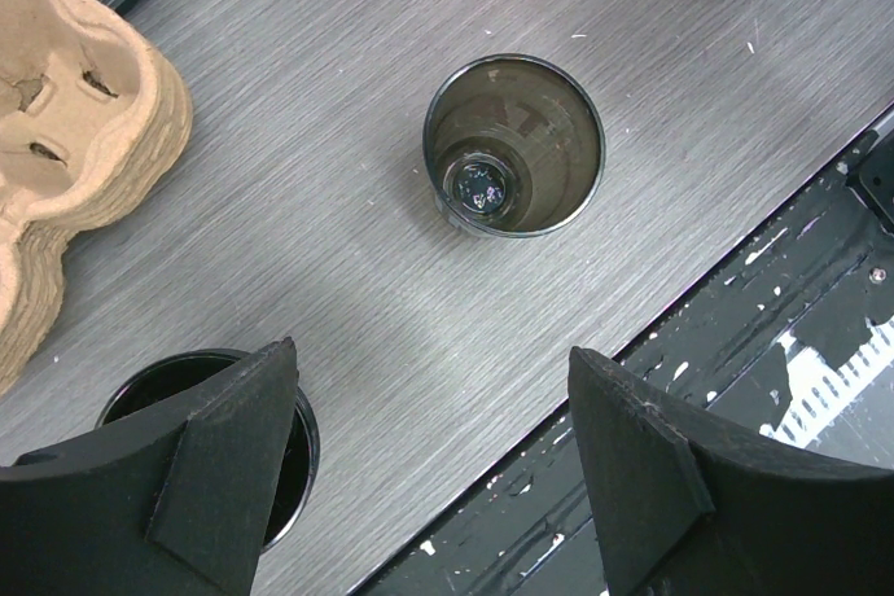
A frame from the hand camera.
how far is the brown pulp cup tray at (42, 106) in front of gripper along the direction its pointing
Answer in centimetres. 17.3 centimetres
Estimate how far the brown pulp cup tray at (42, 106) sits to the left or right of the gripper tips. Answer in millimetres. Left by 203 millimetres
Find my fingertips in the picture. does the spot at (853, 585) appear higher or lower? Lower
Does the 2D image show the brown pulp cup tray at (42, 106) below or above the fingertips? Above
